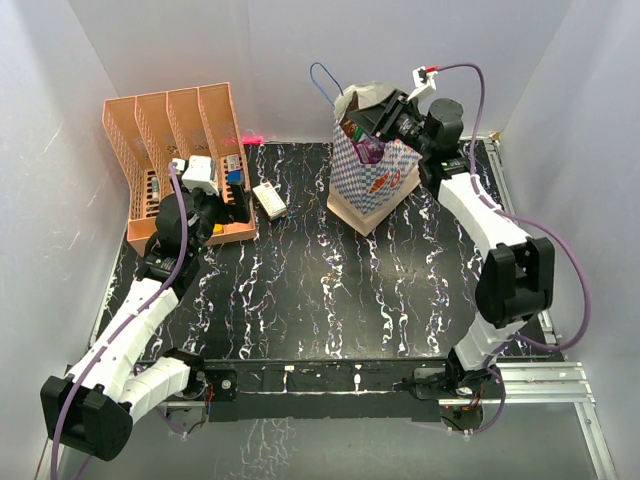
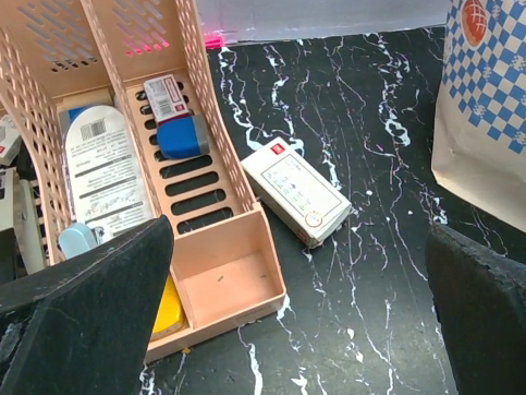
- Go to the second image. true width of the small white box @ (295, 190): 59mm
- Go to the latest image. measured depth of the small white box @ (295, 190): 425mm
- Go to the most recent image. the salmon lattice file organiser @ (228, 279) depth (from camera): 405mm
